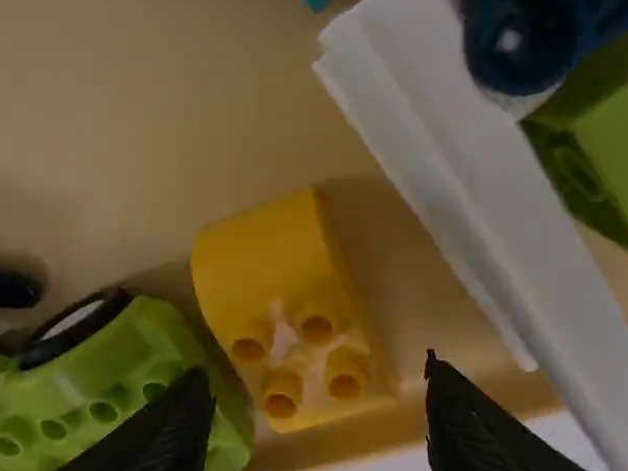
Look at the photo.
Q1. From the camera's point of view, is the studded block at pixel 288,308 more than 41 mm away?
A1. yep

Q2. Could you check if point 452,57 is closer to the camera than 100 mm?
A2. yep

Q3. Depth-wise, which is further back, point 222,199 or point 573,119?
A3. point 222,199

